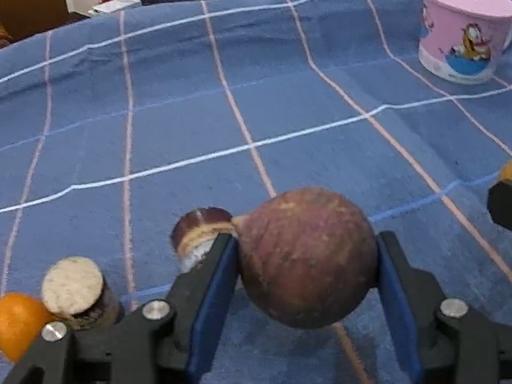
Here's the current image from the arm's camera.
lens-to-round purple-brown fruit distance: 0.096 metres.
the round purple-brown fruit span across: 0.043 metres.
